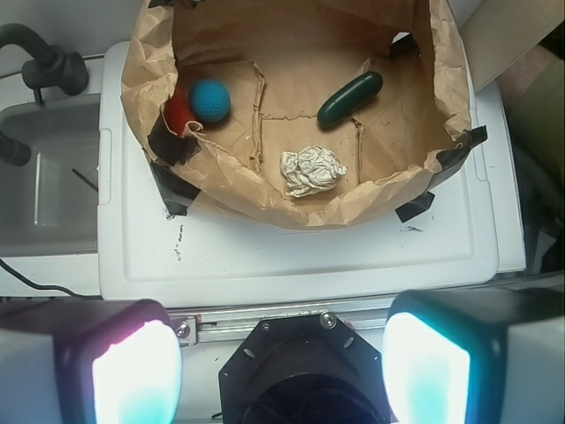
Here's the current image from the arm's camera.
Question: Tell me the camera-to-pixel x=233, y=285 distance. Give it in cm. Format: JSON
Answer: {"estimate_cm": 28.6}

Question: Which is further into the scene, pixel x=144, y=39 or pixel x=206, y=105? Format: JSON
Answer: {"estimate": "pixel x=206, y=105"}

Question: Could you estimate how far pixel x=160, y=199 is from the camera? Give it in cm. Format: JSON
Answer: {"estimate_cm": 29.8}

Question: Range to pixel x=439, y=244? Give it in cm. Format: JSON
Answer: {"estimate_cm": 29.1}

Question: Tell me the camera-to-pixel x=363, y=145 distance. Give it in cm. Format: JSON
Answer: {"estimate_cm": 29.6}

